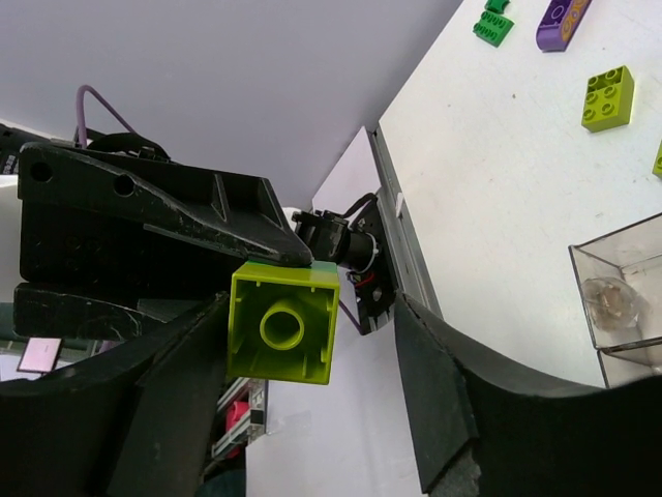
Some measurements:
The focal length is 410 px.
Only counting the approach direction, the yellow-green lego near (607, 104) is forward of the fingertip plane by 245 millimetres.
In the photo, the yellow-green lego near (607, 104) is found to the right of the gripper.
